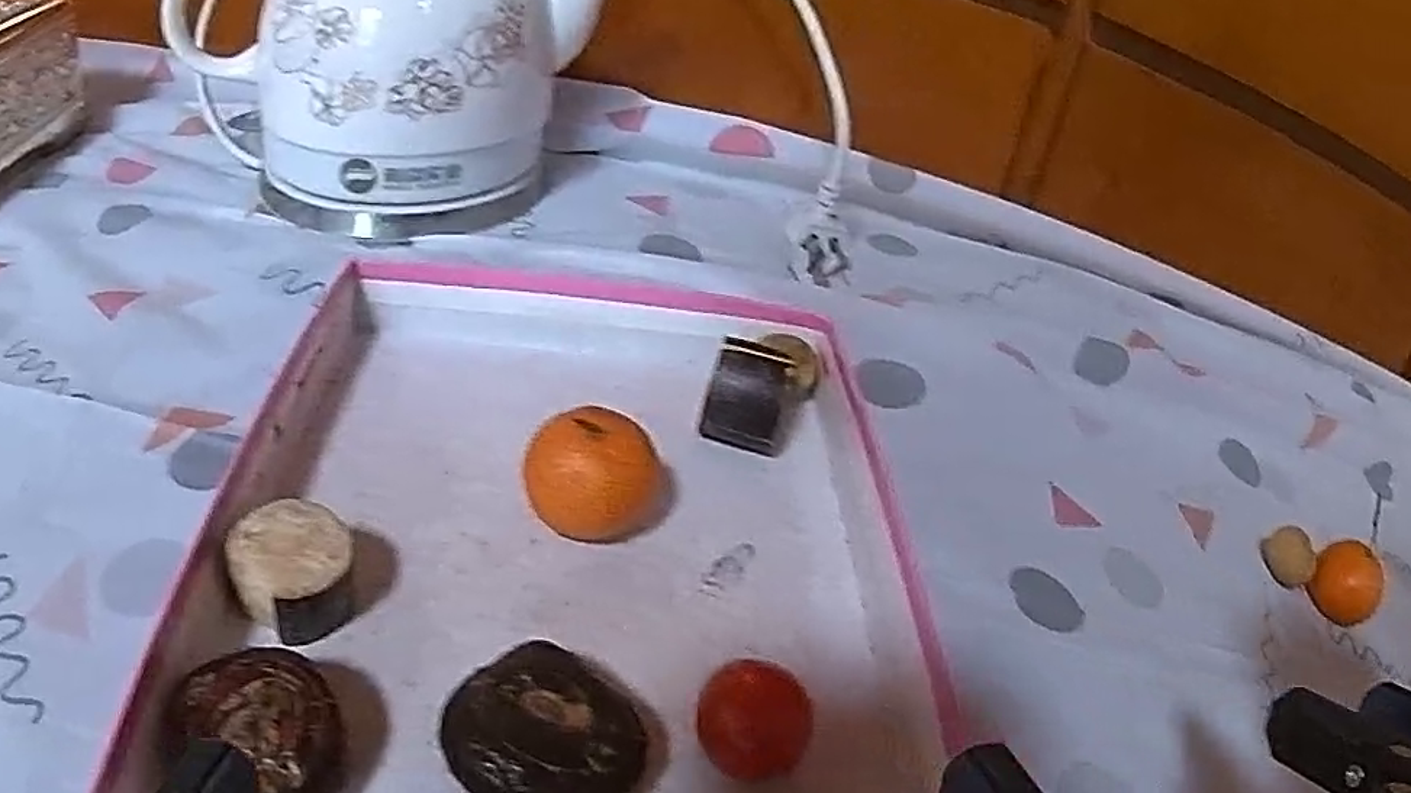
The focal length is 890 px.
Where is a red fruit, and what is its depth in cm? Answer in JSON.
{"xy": [754, 719], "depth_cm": 20.3}
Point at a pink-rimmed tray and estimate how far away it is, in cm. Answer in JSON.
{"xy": [911, 586], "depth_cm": 23.6}
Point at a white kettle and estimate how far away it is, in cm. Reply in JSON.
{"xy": [403, 79], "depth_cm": 35.4}
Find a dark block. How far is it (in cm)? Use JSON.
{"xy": [747, 393], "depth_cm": 28.8}
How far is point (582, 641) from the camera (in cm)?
24.1
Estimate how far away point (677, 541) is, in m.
0.275
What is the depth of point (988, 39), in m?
0.440
